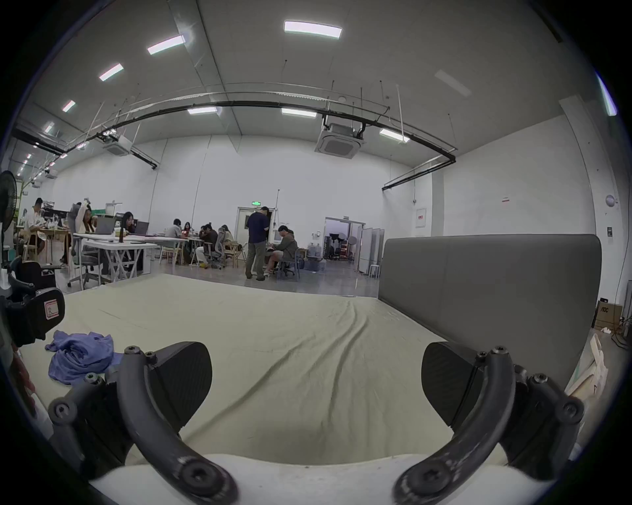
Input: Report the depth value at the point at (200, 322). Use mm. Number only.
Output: 677
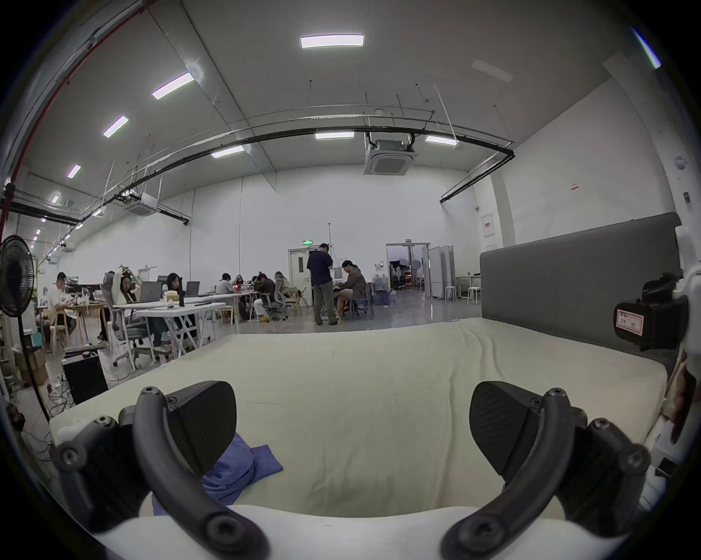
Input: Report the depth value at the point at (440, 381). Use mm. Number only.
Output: 602
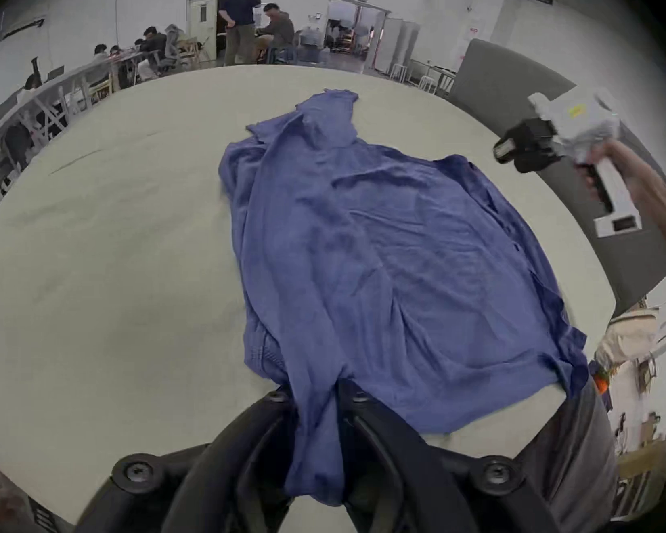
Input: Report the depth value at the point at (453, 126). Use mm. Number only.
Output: 639
